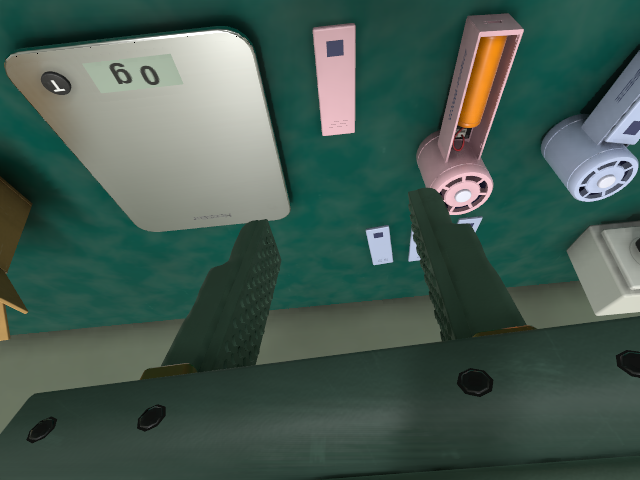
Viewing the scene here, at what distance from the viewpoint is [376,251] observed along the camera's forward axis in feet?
1.800

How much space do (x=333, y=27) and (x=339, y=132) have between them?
3.79 inches

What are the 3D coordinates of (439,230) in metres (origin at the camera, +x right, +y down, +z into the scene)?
(0.034, -0.003, 0.114)

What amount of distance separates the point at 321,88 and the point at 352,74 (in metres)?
0.026

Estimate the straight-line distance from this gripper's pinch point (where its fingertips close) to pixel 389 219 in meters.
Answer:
0.346

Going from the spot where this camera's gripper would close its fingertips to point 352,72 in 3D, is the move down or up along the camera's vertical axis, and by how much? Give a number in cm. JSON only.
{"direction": "up", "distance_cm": 12.3}

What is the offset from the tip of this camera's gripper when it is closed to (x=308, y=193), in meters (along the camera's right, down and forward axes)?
(-0.021, -0.046, 0.281)

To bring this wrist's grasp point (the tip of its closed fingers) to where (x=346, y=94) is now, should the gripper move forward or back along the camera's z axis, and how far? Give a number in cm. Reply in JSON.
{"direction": "forward", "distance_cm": 16.8}

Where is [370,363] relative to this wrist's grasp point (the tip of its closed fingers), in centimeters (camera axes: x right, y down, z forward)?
(0.0, 2.4, -8.9)

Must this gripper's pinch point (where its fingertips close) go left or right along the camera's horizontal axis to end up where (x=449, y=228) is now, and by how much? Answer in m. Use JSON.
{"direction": "right", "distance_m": 0.029}

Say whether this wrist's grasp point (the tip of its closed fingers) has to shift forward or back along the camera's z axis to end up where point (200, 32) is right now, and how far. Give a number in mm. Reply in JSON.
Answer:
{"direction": "forward", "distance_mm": 102}

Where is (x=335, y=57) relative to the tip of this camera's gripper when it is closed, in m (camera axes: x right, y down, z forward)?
(0.003, -0.129, 0.139)

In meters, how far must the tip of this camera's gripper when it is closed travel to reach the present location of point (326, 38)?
0.185

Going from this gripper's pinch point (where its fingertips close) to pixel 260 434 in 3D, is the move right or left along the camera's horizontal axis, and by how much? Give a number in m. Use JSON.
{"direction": "left", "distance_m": 0.017}

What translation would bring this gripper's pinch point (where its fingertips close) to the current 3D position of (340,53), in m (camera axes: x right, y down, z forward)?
(0.007, -0.130, 0.136)

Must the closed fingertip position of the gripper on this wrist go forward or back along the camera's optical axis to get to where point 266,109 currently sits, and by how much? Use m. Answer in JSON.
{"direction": "forward", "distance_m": 0.158}

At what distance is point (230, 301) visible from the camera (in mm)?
110

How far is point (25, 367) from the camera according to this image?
2.338ft

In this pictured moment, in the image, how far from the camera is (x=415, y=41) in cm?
28.9

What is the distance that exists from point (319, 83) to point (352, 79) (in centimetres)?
2.6
